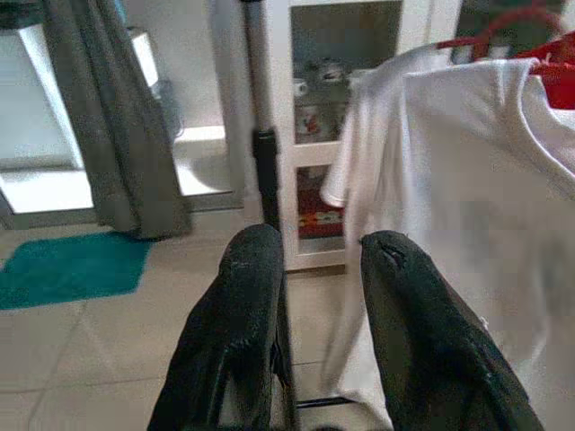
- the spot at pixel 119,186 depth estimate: 1.15 meters
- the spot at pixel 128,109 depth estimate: 1.03 meters
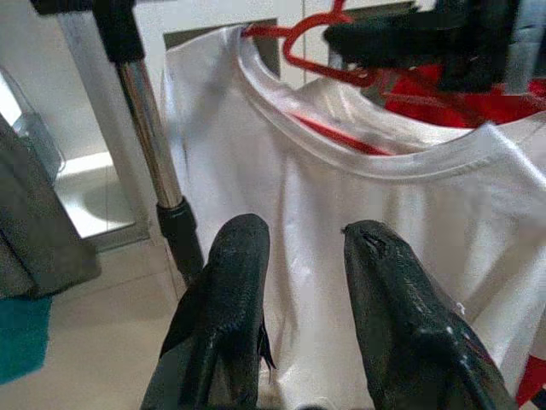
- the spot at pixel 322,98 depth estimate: 0.36 meters
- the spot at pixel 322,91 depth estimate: 0.36 meters
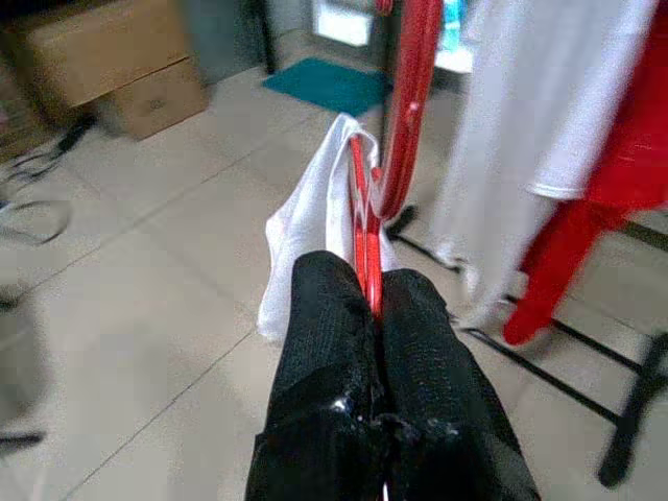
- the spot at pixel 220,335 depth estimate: 0.99 meters
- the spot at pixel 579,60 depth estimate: 0.48 meters
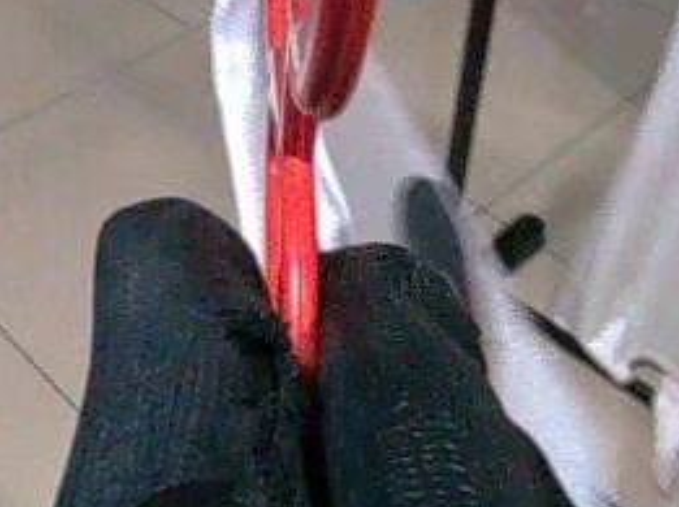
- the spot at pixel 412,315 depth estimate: 0.08 meters
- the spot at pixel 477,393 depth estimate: 0.07 meters
